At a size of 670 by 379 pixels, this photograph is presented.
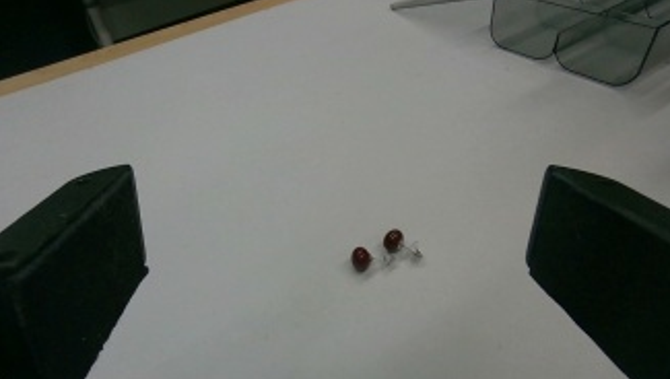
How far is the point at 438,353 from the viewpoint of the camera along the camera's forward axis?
0.18 meters

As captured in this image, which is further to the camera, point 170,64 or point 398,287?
point 170,64

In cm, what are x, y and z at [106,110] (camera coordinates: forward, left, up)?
(36.5, 19.4, 6.7)

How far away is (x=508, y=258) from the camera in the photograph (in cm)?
21.9

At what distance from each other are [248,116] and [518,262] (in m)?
0.22

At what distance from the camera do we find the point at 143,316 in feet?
0.67

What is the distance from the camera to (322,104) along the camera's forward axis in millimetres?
348

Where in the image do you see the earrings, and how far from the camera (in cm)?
[361,260], 21.4 cm

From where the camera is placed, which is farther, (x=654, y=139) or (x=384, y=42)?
(x=384, y=42)

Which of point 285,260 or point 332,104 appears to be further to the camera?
point 332,104

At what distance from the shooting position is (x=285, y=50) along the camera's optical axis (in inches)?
16.96

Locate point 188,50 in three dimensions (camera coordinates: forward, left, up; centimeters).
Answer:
(44.8, 15.0, 14.2)

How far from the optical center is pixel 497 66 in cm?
37.4

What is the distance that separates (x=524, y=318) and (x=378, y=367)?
67 mm

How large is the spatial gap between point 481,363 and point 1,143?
37.6 centimetres

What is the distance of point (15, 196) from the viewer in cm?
28.1

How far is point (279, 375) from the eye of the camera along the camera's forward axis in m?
0.18

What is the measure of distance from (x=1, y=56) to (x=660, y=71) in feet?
6.32
